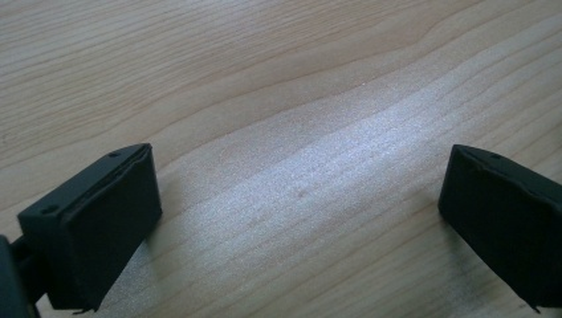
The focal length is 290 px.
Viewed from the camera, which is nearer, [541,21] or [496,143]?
[496,143]

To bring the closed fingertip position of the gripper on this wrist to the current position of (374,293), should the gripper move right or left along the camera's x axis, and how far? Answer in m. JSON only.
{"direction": "right", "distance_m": 0.019}

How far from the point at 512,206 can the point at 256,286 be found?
0.070m

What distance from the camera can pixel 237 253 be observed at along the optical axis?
0.300 feet

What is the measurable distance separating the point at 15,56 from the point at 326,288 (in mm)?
154

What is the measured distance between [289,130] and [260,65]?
0.033m

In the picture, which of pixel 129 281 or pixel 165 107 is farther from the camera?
pixel 165 107

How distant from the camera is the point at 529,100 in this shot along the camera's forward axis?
116 mm

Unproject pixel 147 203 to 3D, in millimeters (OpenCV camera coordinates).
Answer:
(-37, 12, 79)

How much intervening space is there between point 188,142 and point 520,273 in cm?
10.2

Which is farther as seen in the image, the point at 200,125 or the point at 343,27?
the point at 343,27

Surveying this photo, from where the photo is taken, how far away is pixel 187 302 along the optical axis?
86mm

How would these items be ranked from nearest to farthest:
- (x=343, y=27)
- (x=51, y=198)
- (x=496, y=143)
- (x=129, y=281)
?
1. (x=51, y=198)
2. (x=129, y=281)
3. (x=496, y=143)
4. (x=343, y=27)

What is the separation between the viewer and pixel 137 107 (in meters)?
0.112

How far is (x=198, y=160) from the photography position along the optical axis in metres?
0.103

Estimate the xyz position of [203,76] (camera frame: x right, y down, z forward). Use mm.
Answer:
(-32, -34, 118)

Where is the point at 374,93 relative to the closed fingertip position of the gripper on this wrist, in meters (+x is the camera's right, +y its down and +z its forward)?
(0.028, -0.029, 0.004)

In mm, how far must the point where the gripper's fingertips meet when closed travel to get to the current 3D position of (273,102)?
27

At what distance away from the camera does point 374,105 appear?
0.114 metres

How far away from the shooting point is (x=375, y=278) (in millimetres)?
89

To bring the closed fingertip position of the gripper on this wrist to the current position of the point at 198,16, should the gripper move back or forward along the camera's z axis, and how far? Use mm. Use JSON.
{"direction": "forward", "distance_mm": 19}

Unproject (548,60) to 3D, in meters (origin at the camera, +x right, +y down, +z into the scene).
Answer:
(0.116, -0.043, 0.124)

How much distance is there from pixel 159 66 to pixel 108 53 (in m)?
0.024

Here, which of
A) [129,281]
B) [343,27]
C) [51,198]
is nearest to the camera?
[51,198]

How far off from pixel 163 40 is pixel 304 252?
4.17 inches

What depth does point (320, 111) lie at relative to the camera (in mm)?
112

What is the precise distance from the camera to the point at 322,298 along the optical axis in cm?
8.7
